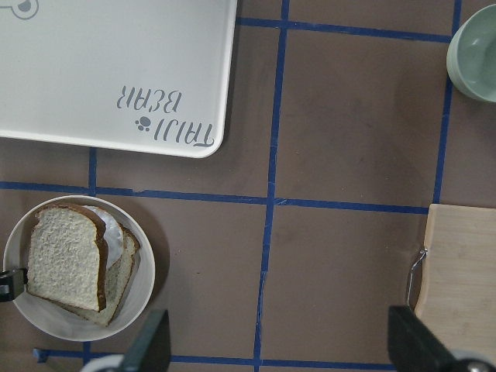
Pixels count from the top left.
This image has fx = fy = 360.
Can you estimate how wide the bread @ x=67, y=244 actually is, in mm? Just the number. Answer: 100
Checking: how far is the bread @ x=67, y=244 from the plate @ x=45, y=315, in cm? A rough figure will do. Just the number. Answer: 12
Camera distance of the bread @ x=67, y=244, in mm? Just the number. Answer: 461
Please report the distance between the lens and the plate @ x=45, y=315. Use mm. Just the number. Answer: 491
